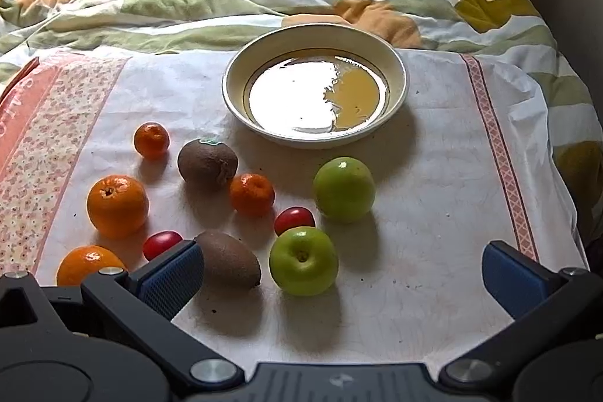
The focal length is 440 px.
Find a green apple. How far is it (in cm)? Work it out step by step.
Location: (302, 258)
Edges: (269, 261), (338, 261)
Span in the image = 338 - 269 = 69 px
True span ≈ 5.1 cm
Distance = focal length · true span / span in the image = 440 · 5.1 / 69 = 32.5 cm
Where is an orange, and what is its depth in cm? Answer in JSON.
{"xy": [117, 202], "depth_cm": 34.4}
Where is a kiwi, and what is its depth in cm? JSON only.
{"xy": [208, 163], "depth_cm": 37.8}
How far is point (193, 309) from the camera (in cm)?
32.3
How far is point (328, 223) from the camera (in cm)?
38.2
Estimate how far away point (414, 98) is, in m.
0.493
